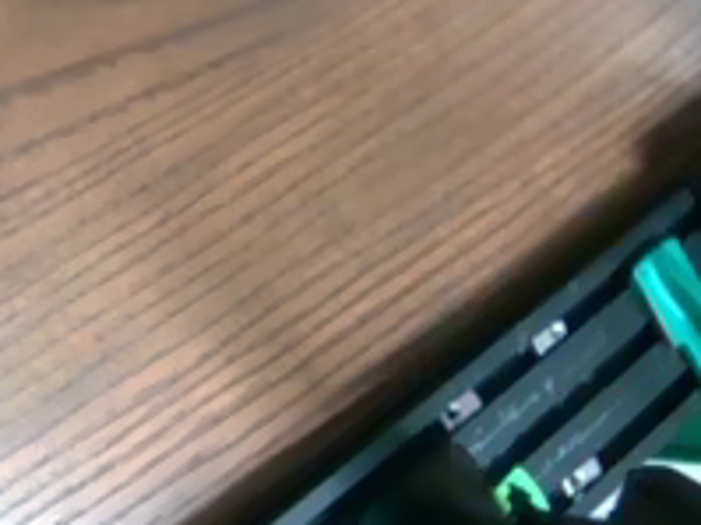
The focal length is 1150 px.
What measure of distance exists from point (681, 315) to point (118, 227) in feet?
0.610

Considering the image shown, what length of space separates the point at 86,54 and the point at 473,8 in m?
0.143

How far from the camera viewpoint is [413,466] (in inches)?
13.64

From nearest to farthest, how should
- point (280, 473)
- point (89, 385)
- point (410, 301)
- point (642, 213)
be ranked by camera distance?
point (89, 385), point (280, 473), point (410, 301), point (642, 213)

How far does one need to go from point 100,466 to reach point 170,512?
2.5 cm

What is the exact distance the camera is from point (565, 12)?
425 mm

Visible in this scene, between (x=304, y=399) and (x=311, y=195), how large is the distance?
6.2 cm

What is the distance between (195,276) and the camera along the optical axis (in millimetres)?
339

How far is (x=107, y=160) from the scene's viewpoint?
1.071 feet

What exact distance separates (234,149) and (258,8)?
0.047 m

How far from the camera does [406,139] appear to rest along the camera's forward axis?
15.10 inches

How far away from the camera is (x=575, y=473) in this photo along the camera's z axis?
381mm

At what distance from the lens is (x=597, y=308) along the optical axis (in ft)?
1.297

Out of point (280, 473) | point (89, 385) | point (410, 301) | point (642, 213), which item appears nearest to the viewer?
point (89, 385)

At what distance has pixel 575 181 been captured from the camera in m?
0.419

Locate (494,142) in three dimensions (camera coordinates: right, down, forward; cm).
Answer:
(4.6, -4.1, 40.2)

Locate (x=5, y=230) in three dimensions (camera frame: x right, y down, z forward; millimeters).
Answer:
(-95, -8, 308)

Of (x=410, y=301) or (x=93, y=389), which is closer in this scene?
(x=93, y=389)

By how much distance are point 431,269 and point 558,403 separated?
0.055 metres

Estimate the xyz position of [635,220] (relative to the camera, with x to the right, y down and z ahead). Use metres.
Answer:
(0.092, -0.016, 0.418)

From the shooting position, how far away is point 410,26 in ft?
1.277
